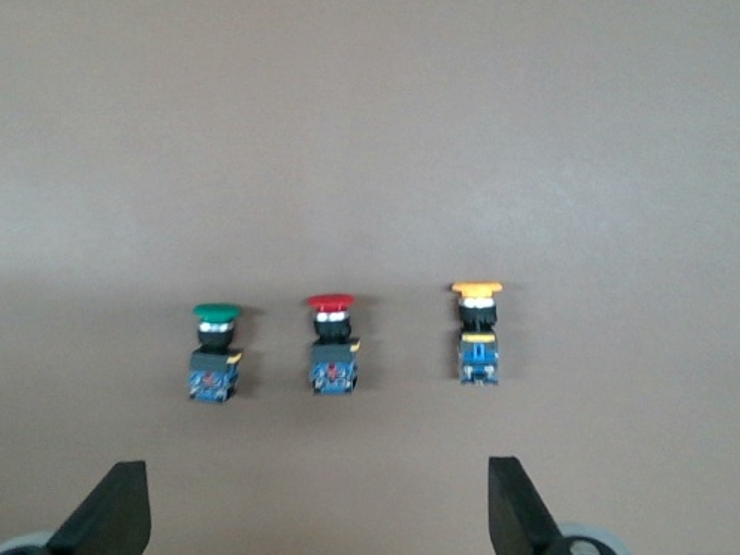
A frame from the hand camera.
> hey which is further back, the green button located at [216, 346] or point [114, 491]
green button located at [216, 346]
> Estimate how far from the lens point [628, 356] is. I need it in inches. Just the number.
18.2
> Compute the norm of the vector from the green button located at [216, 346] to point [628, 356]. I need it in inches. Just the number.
13.0
